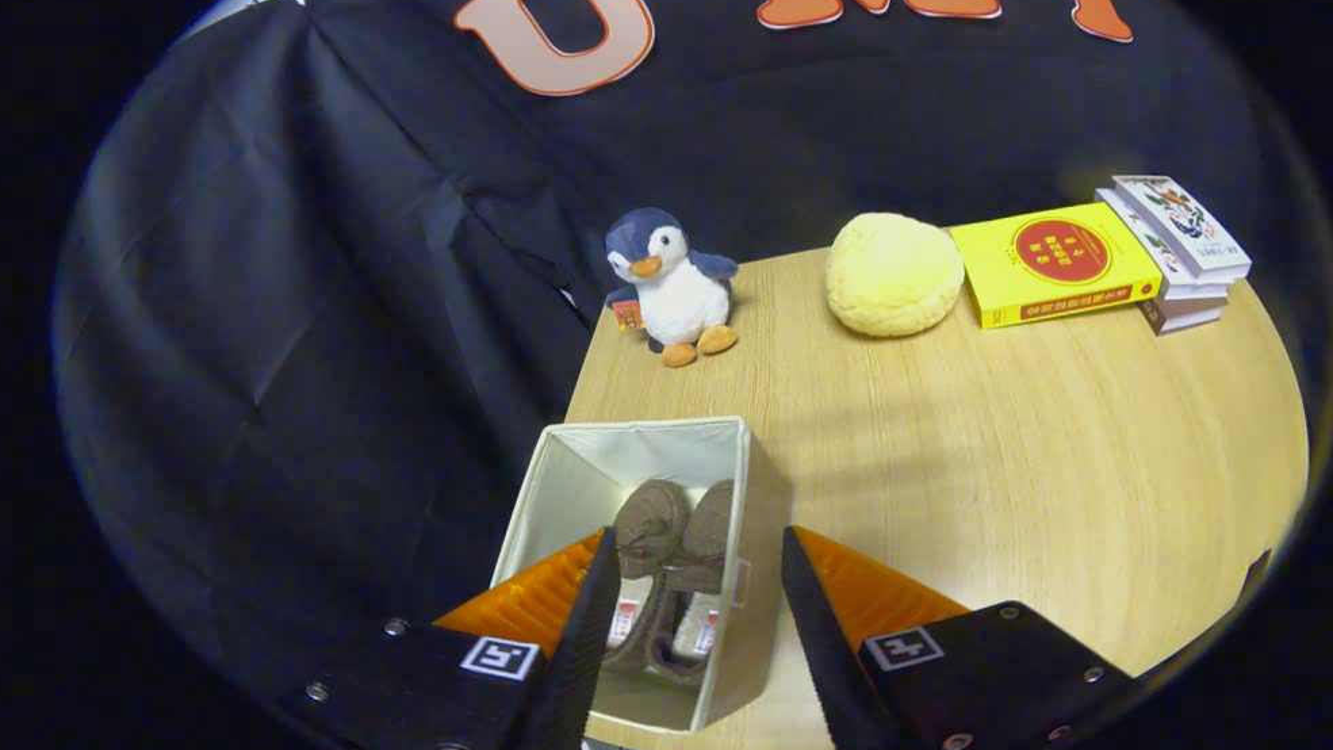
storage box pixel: [575, 488]
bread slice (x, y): Not found.
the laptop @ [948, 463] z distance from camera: Not in frame.
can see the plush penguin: Yep.
